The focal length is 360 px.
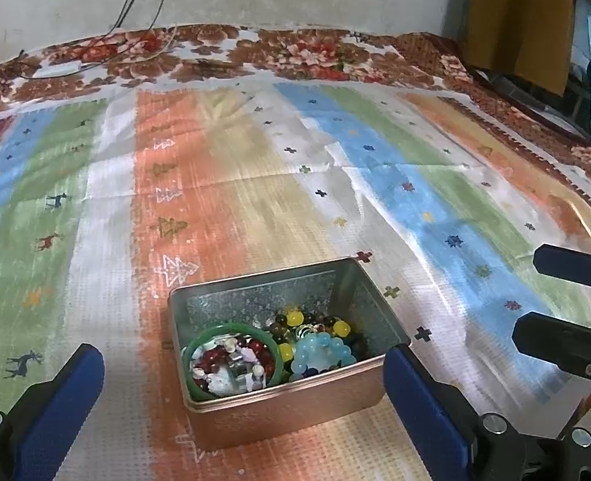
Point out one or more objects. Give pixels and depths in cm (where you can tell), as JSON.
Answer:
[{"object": "white charger", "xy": [56, 71], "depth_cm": 75.1}, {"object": "green bangle", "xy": [186, 360]}, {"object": "copper-coloured metal tin", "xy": [283, 408], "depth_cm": 19.2}, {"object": "light blue bead bracelet", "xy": [318, 356]}, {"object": "striped cloth", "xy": [237, 169], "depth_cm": 47.9}]

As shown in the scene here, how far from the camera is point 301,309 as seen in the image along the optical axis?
0.288 meters

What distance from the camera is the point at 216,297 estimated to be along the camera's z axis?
0.244m

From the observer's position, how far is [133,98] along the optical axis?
648 mm

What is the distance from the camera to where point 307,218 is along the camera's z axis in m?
0.417

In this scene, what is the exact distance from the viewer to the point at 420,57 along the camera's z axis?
109.6cm

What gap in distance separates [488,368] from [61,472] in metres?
0.348

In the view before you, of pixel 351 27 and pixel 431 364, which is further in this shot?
pixel 351 27

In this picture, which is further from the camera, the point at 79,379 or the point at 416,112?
the point at 416,112

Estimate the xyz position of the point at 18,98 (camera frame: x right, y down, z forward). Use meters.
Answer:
(-0.675, -0.370, 0.647)

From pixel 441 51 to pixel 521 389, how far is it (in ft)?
4.067

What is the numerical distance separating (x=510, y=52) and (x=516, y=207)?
864 millimetres

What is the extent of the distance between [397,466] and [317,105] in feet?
2.239

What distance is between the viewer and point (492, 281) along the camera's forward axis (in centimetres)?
37.4

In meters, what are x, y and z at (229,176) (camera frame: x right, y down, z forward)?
(-0.087, -0.085, 0.464)

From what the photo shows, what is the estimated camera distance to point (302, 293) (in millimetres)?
275

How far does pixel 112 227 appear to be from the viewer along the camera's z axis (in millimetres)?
360

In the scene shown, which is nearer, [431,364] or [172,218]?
[431,364]
